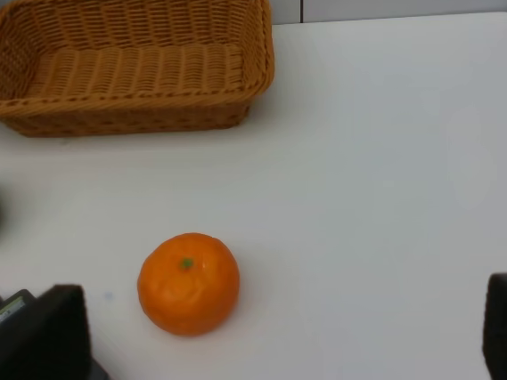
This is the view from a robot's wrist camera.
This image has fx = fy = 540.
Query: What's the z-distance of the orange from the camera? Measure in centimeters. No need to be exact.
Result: 37
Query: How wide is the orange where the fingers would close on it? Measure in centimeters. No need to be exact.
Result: 7
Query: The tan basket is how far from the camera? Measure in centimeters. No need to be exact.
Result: 63
